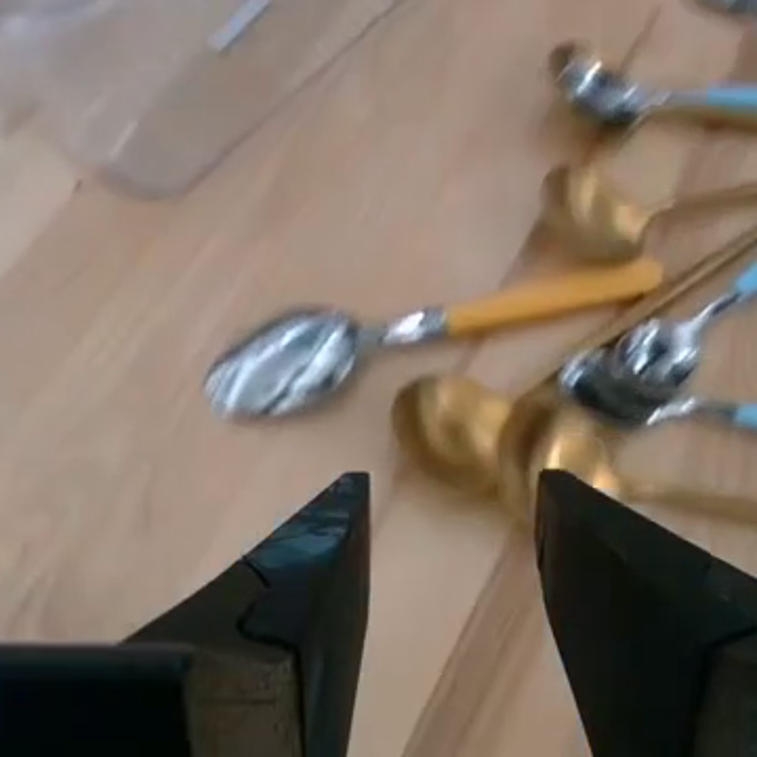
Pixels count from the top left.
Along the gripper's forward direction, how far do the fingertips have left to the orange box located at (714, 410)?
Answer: orange box not found
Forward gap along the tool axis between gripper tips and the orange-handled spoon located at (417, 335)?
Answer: approximately 16.9 cm
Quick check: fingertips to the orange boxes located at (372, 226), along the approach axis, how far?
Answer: no orange boxes visible
